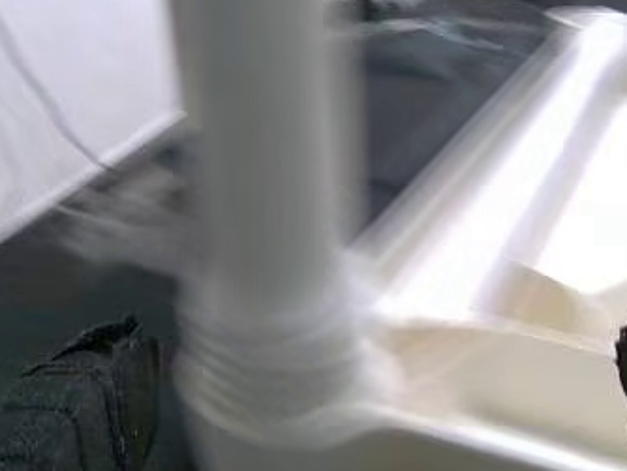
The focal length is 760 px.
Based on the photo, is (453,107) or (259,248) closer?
(259,248)

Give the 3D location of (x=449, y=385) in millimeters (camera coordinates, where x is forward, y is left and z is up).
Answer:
(202, -36, -40)

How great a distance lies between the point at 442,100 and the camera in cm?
48.5

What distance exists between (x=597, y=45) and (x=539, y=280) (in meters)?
0.24

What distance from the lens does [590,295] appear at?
0.25 metres

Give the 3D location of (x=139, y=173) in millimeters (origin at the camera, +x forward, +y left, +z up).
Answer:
(399, 90, 32)

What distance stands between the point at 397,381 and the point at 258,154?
72 millimetres

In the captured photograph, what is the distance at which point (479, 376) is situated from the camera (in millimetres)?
203

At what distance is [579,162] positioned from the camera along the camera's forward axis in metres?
0.34

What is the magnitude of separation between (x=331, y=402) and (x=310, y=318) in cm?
2.2

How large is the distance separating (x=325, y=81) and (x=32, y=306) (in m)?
0.18

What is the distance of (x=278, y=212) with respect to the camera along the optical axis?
0.17 metres

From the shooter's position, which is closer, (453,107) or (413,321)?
(413,321)

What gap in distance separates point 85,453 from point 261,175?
3.74 inches

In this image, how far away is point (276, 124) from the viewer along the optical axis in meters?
0.16

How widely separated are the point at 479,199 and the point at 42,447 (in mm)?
236

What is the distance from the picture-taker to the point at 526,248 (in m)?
0.28

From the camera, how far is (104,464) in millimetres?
83

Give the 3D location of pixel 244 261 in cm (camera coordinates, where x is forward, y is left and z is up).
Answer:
(17.5, 1.5, -0.6)

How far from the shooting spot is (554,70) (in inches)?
16.58
